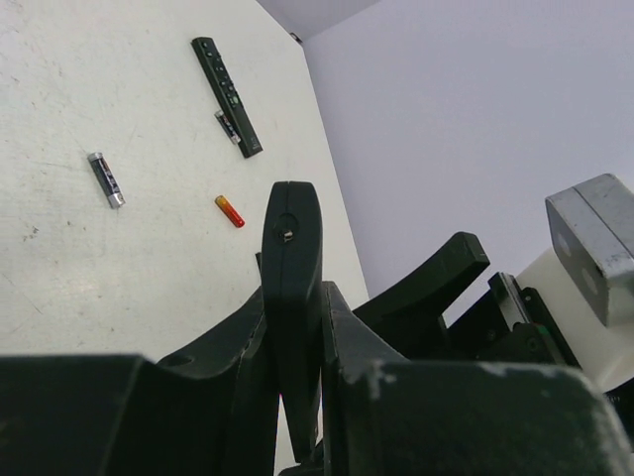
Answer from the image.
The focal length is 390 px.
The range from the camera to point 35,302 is twenty-three centimetres.
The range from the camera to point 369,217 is eighty-three centimetres.
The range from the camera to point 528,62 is seventy centimetres.
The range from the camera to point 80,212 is twenty-eight centimetres.
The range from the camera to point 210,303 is thirty-seven centimetres.
